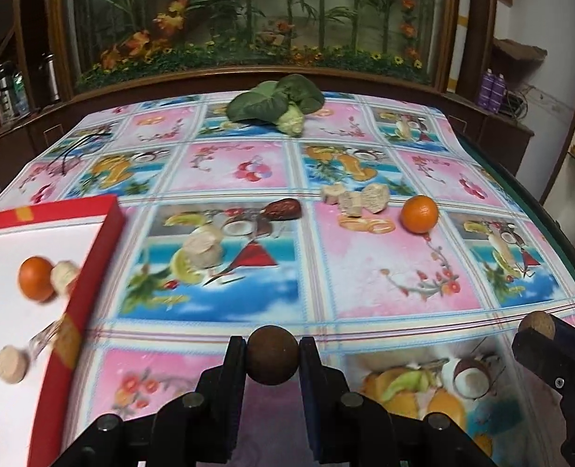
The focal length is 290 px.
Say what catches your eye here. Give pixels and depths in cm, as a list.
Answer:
- green leafy vegetable [276,103]: 38.0 cm
- dark brown round fruit [272,360]: 10.2 cm
- dark date [283,209]: 23.7 cm
- red-rimmed white box [64,319]: 12.4 cm

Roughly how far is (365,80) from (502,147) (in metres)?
0.799

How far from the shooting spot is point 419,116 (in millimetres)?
494

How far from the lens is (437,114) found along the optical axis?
0.506m

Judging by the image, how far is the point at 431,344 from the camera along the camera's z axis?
0.160 metres

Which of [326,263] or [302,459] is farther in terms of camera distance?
[326,263]

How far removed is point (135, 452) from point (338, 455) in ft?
0.185

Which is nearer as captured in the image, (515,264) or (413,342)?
(413,342)

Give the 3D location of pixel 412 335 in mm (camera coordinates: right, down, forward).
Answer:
(81, 63, 165)

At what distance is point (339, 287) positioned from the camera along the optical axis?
192 millimetres

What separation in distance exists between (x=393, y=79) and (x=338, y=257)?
126.5 cm

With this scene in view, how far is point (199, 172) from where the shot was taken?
30.7 centimetres

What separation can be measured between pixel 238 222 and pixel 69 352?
0.164 metres

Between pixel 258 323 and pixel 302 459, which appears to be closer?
pixel 302 459

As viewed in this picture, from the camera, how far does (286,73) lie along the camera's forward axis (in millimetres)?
1088

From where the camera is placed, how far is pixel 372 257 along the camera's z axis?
217 mm

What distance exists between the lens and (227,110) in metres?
0.409

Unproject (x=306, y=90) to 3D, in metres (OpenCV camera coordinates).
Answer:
(0.030, -0.217, 0.398)
